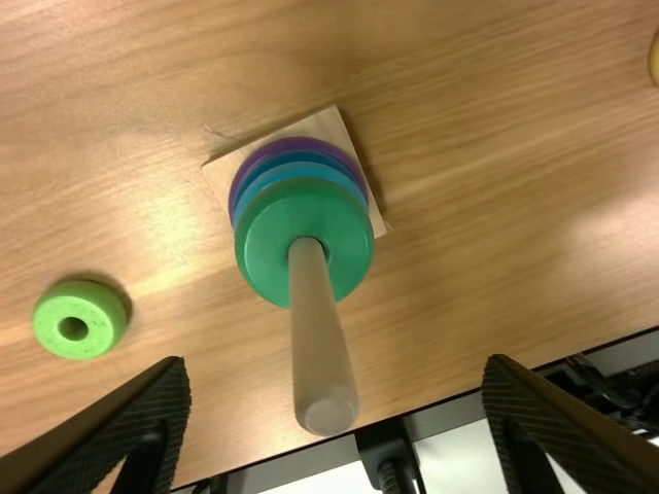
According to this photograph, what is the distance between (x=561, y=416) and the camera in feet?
0.21

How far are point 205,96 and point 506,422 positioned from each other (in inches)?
8.74

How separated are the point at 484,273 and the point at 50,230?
0.29 meters

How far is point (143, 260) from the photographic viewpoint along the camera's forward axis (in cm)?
26.1

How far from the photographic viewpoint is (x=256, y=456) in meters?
0.34

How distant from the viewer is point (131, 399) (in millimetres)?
66

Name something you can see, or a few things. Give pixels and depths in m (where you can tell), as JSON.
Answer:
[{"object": "upright peg", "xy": [320, 341], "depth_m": 0.098}, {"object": "dark green ring", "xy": [266, 248]}, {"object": "purple ring", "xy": [290, 142]}, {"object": "light green ring", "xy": [94, 331]}, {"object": "light blue ring", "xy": [293, 171]}]

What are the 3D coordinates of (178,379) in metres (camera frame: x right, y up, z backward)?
(-0.029, -0.025, -0.075)

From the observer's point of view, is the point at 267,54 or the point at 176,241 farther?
the point at 176,241

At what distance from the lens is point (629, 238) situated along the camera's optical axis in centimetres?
30.0

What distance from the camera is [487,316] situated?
0.31 m

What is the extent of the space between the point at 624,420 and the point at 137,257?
0.41 metres

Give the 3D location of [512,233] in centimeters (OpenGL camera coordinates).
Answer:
(12.8, 0.9, -28.7)

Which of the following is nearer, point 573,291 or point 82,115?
point 82,115

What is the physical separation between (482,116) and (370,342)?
17.7 centimetres

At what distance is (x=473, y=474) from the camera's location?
37.1 cm

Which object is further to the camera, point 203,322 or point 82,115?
point 203,322

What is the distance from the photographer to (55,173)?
235 mm
